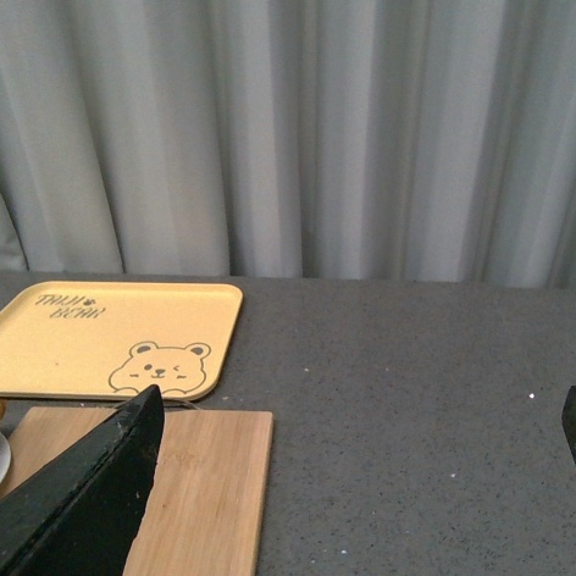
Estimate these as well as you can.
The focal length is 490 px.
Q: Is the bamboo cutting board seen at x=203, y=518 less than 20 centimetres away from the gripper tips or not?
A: no
